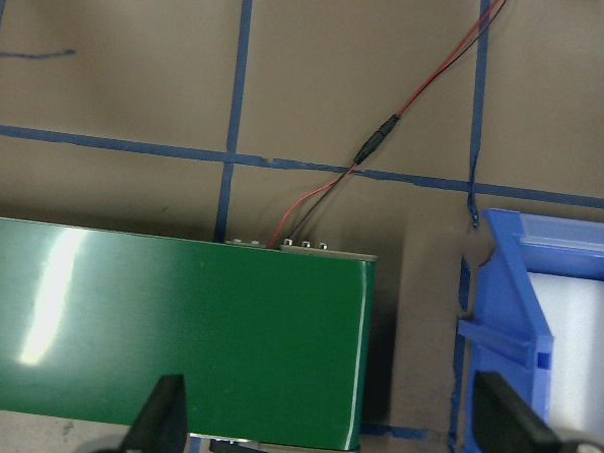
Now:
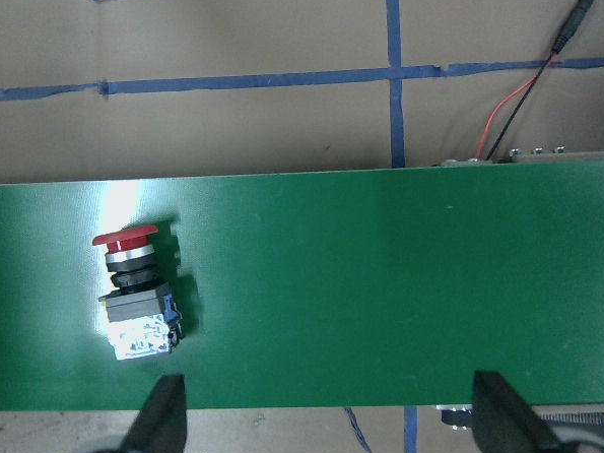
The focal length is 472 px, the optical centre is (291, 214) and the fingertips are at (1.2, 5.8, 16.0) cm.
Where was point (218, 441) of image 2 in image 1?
[31, 441]
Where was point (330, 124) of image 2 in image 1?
[170, 190]
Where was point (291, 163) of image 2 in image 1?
[132, 218]
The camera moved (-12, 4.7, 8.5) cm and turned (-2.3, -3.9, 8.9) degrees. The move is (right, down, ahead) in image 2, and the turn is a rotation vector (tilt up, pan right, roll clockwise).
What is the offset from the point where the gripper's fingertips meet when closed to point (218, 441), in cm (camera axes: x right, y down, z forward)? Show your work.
Same point in image 1: (31, 441)
Lens distortion: small
Corrected for the turn = (31, 441) rotated by (2.3, 3.9, -8.9) degrees = (110, 444)
Disparity in x = 110 - 218 = -108 px
Pixels from centre = 110 - 291 = -181 px
Depth = (focal length * move right - pixels from centre * move ahead) / disparity = (472 * (-12) - (-181) * 8.5) / (-108) = (-5664 - (-1538.5)) / (-108) = -4125.5 / (-108) = 38.2 cm
Right of the camera = (x - centre x) * depth / focal length = (218 - 291) * 38.2 / 472 = -5.9 cm
Down from the camera = (y - centre y) * depth / focal length = (441 - 214) * 38.2 / 472 = 18.4 cm
Offset = (right, down, depth) - fingertips = (-5.9, 18.4, 38.2) - (1.2, 5.8, 16.0) = (-7.1, 12.6, 22.2) cm
Would the fingertips close on that exact spot? no
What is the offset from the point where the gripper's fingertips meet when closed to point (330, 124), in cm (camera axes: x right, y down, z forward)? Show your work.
Same point in image 1: (170, 190)
Lens distortion: small
Corrected for the turn = (170, 190) rotated by (2.3, 3.9, -8.9) degrees = (200, 188)
Disparity in x = 200 - 330 = -130 px
Pixels from centre = 200 - 291 = -91 px
Depth = (focal length * move right - pixels from centre * move ahead) / disparity = (472 * (-12) - (-91) * 8.5) / (-130) = (-5664 - (-773.5)) / (-130) = -4890.5 / (-130) = 37.6 cm
Right of the camera = (x - centre x) * depth / focal length = (330 - 291) * 37.6 / 472 = 3.1 cm
Down from the camera = (y - centre y) * depth / focal length = (124 - 214) * 37.6 / 472 = -7.2 cm
Offset = (right, down, depth) - fingertips = (3.1, -7.2, 37.6) - (1.2, 5.8, 16.0) = (1.9, -13.0, 21.6) cm
Would the fingertips close on that exact spot? no
